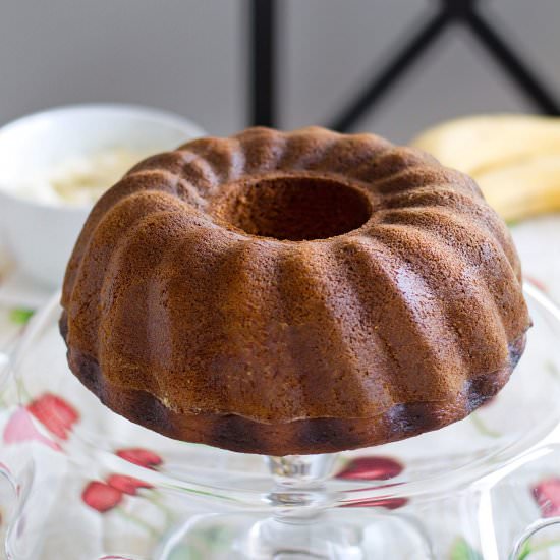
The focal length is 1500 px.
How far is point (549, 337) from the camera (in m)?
0.87
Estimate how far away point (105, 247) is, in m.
0.78
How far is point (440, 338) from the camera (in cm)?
73.2
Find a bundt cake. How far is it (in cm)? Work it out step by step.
Location: (292, 294)
Edge pixels: (64, 294), (520, 294)
Size in the image = 520 - 64 = 456 px
Actual size ≈ 22.5 cm
Distance = focal length · actual size / size in the image = 1500 · 22.5 / 456 = 74.0 cm
